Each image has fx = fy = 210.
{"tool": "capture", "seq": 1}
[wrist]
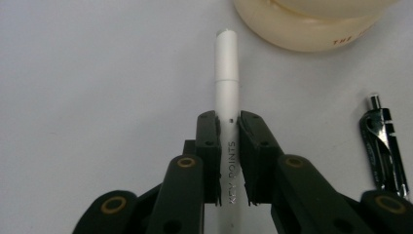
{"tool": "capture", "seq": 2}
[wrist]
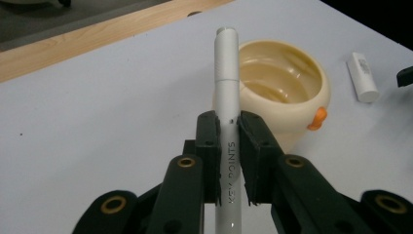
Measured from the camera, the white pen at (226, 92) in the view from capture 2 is 3.5 inches away.
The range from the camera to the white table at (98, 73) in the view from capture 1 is 5.7 inches.
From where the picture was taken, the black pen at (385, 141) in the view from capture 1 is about 4.9 inches away.
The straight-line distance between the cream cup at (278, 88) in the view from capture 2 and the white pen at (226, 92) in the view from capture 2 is 5.6 inches.
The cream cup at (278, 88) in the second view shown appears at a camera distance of 8.5 inches.
